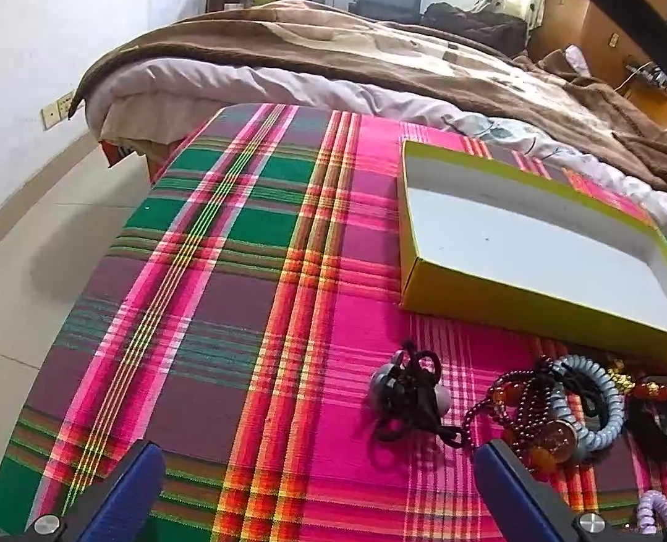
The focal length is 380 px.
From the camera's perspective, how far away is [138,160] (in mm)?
1270

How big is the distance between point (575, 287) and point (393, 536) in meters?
0.21

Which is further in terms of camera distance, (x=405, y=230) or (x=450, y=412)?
(x=405, y=230)

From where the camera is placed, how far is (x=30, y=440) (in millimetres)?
111

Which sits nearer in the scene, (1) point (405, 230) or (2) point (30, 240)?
(1) point (405, 230)

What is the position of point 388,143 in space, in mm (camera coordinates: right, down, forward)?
(52, -124, 348)

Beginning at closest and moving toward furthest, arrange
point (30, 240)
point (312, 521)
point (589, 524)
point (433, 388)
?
point (589, 524) → point (312, 521) → point (433, 388) → point (30, 240)

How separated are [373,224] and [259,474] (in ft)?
0.55

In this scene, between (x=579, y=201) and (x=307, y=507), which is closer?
(x=307, y=507)

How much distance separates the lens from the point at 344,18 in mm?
1120

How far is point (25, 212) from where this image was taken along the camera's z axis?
3.337ft

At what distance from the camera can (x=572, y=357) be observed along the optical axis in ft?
0.57

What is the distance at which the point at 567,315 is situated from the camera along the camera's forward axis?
176mm

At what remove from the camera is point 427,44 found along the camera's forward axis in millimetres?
1090

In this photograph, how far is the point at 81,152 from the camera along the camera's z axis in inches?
49.86

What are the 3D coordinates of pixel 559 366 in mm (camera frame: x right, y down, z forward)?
(118, 45, 168)

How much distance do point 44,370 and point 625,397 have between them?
30.7cm

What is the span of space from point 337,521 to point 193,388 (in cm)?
8.0

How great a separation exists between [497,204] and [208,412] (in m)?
0.27

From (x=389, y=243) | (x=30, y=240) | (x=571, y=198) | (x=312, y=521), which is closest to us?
(x=312, y=521)

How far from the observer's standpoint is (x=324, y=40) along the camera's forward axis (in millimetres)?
854

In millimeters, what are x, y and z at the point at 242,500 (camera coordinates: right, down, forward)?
(-33, 81, 115)

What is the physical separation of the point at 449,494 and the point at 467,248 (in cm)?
15.8
